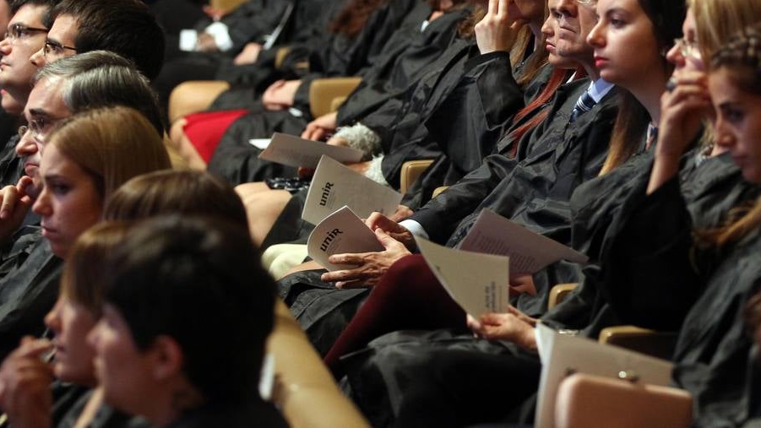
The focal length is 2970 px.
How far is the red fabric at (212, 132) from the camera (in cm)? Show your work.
Edge pixels: (243, 108), (203, 161)
Physical size: about 21.5 cm
Size in pixels = sqrt((243 - 203)^2 + (161 - 108)^2) = 66 px
Depth = focal length * physical size / size in pixels = 2970 * 21.5 / 66 = 967.5 cm
